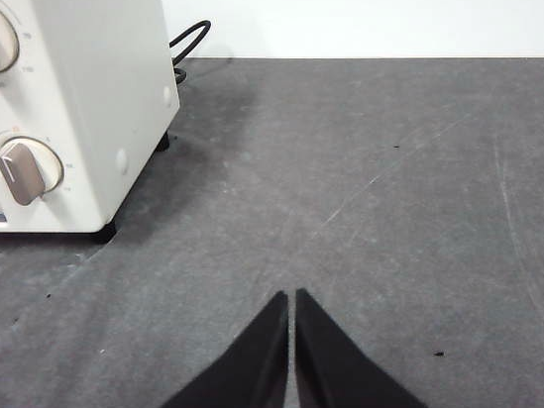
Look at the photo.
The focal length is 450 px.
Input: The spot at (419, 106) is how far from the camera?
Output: Roughly 20.3 in.
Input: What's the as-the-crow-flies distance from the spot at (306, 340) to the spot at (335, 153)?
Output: They're about 13.7 in apart.
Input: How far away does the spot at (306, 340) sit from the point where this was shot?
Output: Looks like 3.7 in.
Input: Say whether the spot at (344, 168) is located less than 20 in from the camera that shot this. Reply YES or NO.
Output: YES
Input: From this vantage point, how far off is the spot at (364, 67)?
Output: Somewhere near 25.0 in.
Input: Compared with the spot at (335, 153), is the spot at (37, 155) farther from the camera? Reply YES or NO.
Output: NO
